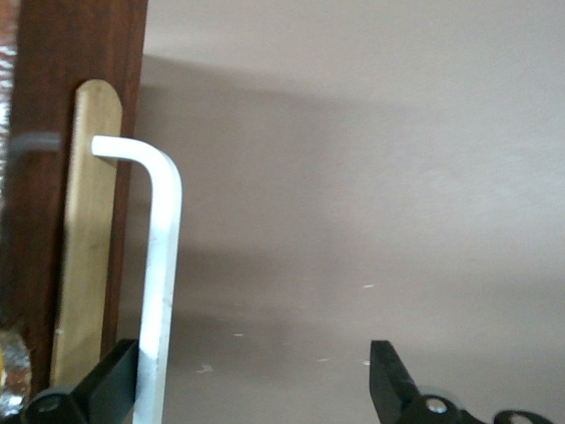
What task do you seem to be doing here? You seem to be reaching for a white handle on a dark wooden panel, perhaps to open or close it.
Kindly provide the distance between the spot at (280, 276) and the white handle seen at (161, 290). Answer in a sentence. A string stretched from the spot at (280, 276) to the white handle seen at (161, 290) would measure 5.9 inches.
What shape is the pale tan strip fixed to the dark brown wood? It is a long, narrow strip with a rounded top end.
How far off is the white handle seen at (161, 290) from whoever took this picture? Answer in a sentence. The estimated depth of the white handle seen at (161, 290) from the camera is 5.6 inches.
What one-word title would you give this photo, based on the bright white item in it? Handle
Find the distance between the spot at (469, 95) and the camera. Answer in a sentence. The distance between the lens and the spot at (469, 95) is 10.8 inches.
